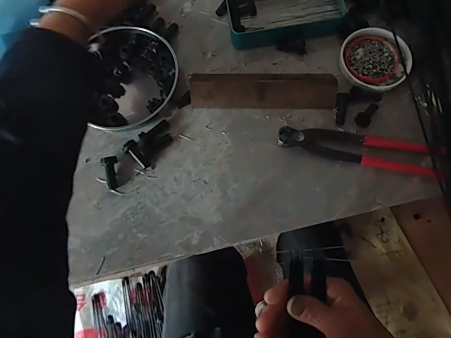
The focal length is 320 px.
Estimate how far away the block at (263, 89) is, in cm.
39.5
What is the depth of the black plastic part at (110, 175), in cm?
37.5
